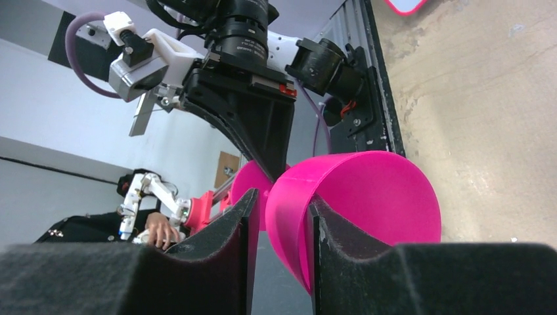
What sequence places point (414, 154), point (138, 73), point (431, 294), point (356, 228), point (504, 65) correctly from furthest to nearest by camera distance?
point (414, 154), point (504, 65), point (138, 73), point (356, 228), point (431, 294)

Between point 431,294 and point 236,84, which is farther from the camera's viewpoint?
point 236,84

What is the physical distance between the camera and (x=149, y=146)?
2.59 meters

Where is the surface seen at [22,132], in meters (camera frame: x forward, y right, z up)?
(2.145, -1.990, 0.228)

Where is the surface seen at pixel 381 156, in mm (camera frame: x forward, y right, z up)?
(163, 56, 3)

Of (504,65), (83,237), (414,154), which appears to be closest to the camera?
(504,65)

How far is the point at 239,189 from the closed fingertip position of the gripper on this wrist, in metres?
0.13

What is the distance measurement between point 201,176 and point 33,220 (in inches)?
51.43

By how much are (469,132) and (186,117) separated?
282.7 cm

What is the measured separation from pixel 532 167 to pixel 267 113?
0.28 meters

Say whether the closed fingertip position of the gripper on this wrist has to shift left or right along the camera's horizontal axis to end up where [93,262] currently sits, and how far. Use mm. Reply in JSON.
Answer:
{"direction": "left", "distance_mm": 20}

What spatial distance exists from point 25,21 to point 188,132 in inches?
62.62

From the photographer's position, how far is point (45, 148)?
2193mm

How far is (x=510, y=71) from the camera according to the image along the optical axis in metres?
0.34

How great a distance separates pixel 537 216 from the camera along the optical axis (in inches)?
10.85

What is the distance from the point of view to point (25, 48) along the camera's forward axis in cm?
234.6

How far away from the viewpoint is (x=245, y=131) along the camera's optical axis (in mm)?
264

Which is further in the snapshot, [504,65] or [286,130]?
[504,65]

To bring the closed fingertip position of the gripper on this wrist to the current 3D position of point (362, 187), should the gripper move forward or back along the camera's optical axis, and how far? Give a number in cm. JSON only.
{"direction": "forward", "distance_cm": 2.3}

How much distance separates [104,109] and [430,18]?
2750mm

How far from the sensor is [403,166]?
16.4 centimetres

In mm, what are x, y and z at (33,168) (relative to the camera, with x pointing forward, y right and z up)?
(2286, -2036, -55)

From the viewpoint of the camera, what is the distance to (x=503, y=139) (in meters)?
0.32

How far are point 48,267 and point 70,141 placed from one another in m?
2.83

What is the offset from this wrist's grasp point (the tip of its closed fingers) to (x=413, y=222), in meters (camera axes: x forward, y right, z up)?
(0.018, 0.078, -0.021)

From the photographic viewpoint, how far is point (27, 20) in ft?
7.87

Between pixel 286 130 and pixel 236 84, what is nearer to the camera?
pixel 236 84
